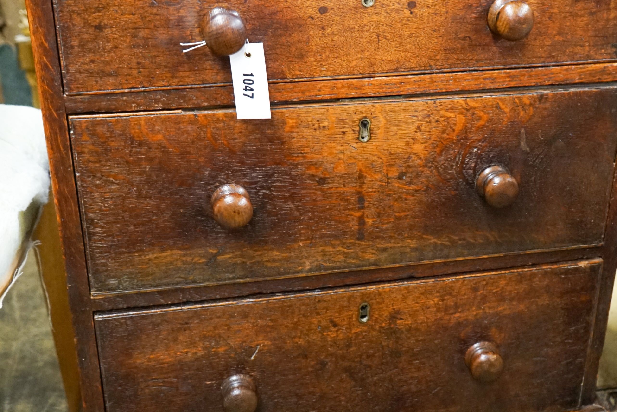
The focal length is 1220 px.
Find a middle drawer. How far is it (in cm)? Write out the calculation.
Position in the image: (341, 184)
Endpoints: (83, 208), (612, 161)
Size in the image = sqrt((612 - 83)^2 + (208 - 161)^2) = 531 px
True size: about 51.2 cm
Depth = focal length * true size / size in the image = 1220 * 51.2 / 531 = 117.6 cm
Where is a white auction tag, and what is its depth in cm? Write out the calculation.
Position in the image: (250, 82)
Endpoints: (247, 44), (253, 118)
Size in the image = sqrt((253 - 247)^2 + (118 - 44)^2) = 74 px
True size: about 6.8 cm
Depth = focal length * true size / size in the image = 1220 * 6.8 / 74 = 112.1 cm
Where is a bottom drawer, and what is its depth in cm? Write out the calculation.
Position in the image: (343, 366)
Endpoints: (107, 396), (590, 331)
Size in the image = sqrt((590 - 107)^2 + (396 - 331)^2) = 487 px
True size: about 50.4 cm
Depth = focal length * true size / size in the image = 1220 * 50.4 / 487 = 126.3 cm
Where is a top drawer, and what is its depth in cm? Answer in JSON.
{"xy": [338, 21], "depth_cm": 111.5}
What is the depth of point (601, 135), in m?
1.22
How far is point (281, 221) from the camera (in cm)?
118.2
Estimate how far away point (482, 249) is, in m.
1.24
